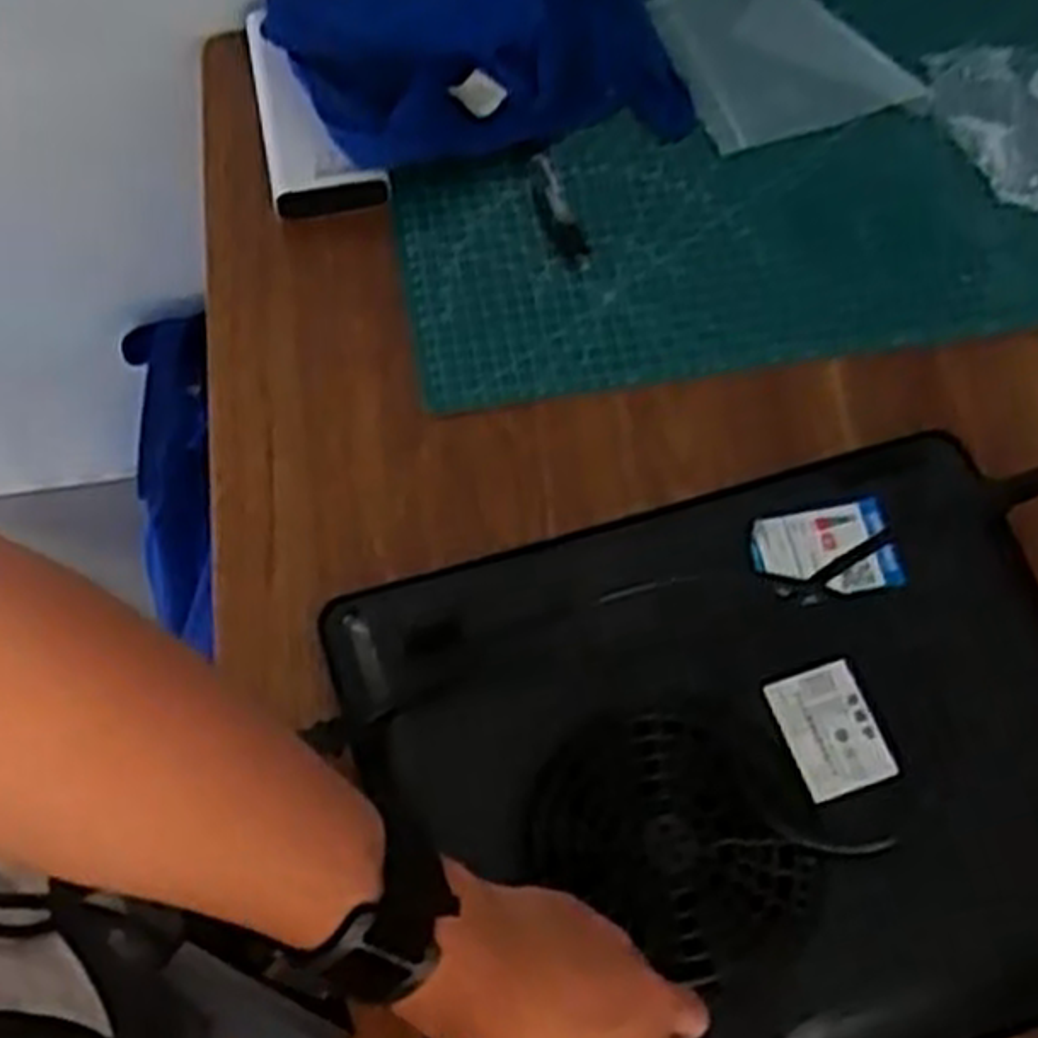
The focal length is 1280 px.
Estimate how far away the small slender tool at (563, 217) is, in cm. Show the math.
Edges: (531, 159), (580, 267)
Real size across the view ≈ 6.9 cm
Size in pixels = √((580 − 531)² + (267 − 159)²) = 119 px
Distance from the camera = focal length × real size ÷ size in pixels = 1280 × 6.9 ÷ 119 = 74.2 cm
